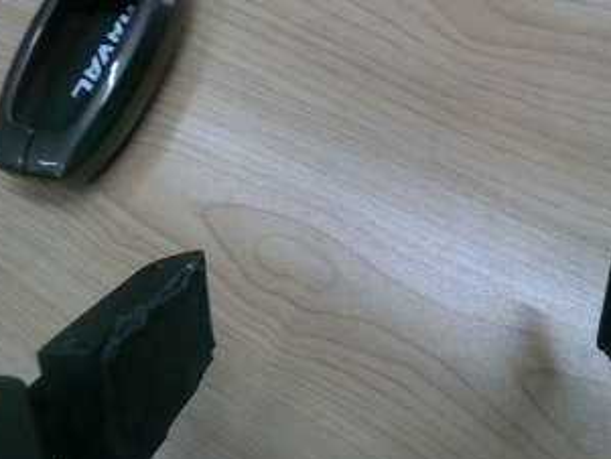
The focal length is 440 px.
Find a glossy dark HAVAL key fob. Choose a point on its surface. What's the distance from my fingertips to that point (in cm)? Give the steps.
Where the fingertips would meet: pixel (401, 269), depth ≈ 11.2 cm
Glossy dark HAVAL key fob: pixel (100, 43), depth ≈ 14.1 cm
Forward = object depth - fingertip depth = 14.1 - 11.2 = 2.9 cm
Right of the fingertips ≈ -9.5 cm
Down from the fingertips ≈ -7.1 cm
Total distance = √(forward² + right² + down²) = √(2.9² + (-9.5)² + (-7.1)²) = 12.2 cm
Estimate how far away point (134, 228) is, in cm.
13.1
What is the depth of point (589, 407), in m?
0.111
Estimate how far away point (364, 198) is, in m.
0.131
